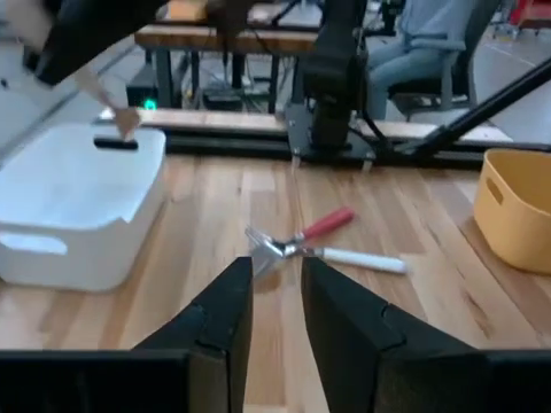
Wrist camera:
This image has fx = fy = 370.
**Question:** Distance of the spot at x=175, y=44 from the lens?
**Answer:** About 141.2 centimetres

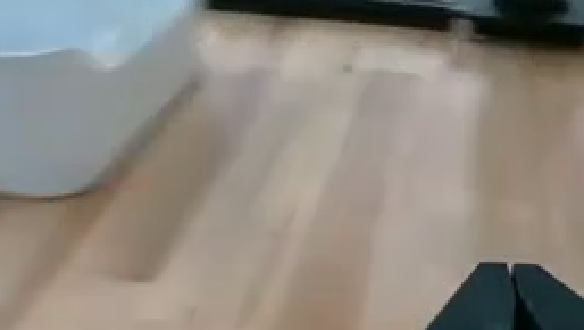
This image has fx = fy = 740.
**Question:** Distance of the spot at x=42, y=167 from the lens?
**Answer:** About 38.7 centimetres

